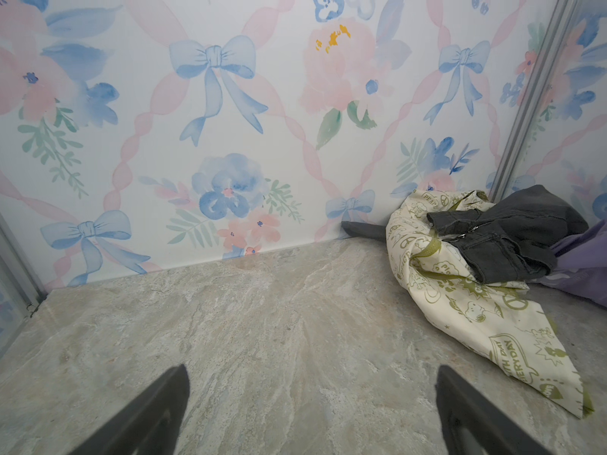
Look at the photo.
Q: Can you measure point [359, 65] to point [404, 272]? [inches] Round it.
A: 16in
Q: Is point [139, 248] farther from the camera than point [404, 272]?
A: yes
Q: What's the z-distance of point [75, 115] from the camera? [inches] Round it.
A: 17in
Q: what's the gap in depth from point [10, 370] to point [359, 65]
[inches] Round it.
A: 7in
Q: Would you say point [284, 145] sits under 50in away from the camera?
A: yes
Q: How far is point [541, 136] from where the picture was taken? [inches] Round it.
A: 27in
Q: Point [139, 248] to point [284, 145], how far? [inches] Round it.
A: 15in
